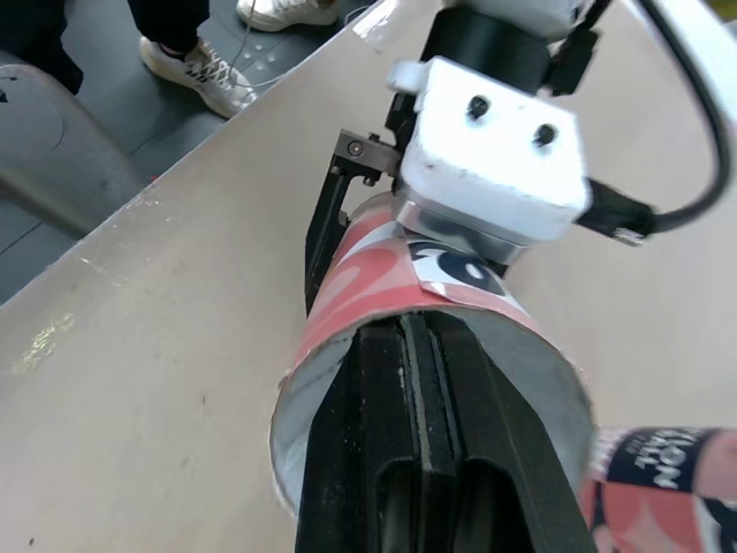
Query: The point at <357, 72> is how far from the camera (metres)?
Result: About 0.294 metres.
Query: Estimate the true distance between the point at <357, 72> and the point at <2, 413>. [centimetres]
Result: It comes to 26.2 centimetres.
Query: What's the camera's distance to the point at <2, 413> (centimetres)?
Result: It's roughly 18.2 centimetres from the lens.
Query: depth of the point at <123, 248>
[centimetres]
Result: Depth: 21.7 centimetres.
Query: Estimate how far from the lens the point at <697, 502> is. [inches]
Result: Somewhere near 6.2 inches.
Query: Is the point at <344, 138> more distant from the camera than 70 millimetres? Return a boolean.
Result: true
